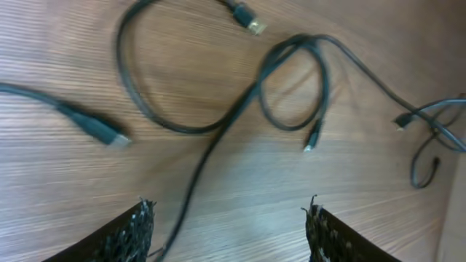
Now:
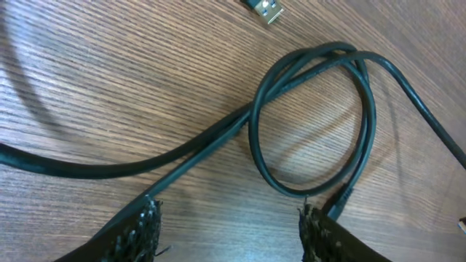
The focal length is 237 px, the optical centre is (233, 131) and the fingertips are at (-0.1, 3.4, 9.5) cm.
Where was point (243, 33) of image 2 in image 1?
[244, 42]
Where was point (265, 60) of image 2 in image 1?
[258, 55]
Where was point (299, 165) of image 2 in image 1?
[285, 112]
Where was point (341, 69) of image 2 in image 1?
[304, 49]
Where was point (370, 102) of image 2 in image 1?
[324, 64]
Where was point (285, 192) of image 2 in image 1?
[285, 130]
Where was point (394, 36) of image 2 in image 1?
[332, 17]
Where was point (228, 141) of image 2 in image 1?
[247, 106]
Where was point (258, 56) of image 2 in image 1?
[254, 53]
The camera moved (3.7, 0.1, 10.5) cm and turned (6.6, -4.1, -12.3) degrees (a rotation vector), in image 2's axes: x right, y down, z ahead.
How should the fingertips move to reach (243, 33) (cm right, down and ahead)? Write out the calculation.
Match in image 1: (244, 42)
Lens distortion: small
Corrected for the turn = (244, 42) rotated by (-6.6, 4.1, 12.3) degrees = (276, 77)
Shift in y = 77 − 33 = 44 px
Pixels from centre = 77 − 131 = -54 px
Depth = (focal length × move down − pixels from centre × move ahead) ÷ shift = (237 × 0.1 − (-54) × 10.5) ÷ 44 = (23.7 − (-567)) ÷ 44 = 590.7 ÷ 44 = 13.4 cm
Right of the camera = (x − centre x) × depth ÷ focal length = (243 − 233) × 13.4 ÷ 237 = 0.6 cm
Down from the camera = (y − centre y) × depth ÷ focal length = (33 − 131) × 13.4 ÷ 237 = -5.5 cm
Offset = (right, down, depth) − fingertips = (0.6, -5.5, 13.4) − (-0.1, 3.4, 9.5) = (0.7, -8.9, 3.9) cm
Between the fingers? no
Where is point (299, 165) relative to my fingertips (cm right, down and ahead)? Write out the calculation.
Match in image 1: (285, 112)
Lens distortion: small
Corrected for the turn = (285, 112) rotated by (-6.6, 4.1, 12.3) degrees = (303, 153)
Shift in y = 153 − 165 = -12 px
Pixels from centre = 153 − 131 = 22 px
Depth = (focal length × move down − pixels from centre × move ahead) ÷ shift = (237 × 0.1 − 22 × 10.5) ÷ (-12) = (23.7 − 231) ÷ (-12) = -207.3 ÷ (-12) = 17.3 cm
Right of the camera = (x − centre x) × depth ÷ focal length = (299 − 233) × 17.3 ÷ 237 = 4.8 cm
Down from the camera = (y − centre y) × depth ÷ focal length = (165 − 131) × 17.3 ÷ 237 = 2.5 cm
Offset = (right, down, depth) − fingertips = (4.8, 2.5, 17.3) − (-0.1, 3.4, 9.5) = (4.9, -0.9, 7.8) cm
Between the fingers? no
